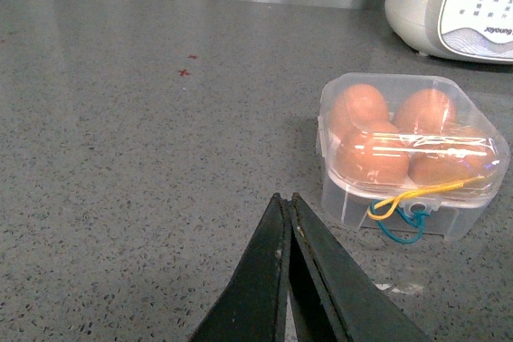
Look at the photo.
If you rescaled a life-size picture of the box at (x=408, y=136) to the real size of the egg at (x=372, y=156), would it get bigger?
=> no
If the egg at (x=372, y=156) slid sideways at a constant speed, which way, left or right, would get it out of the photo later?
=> left
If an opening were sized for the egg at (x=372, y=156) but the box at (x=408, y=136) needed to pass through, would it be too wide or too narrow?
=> too narrow
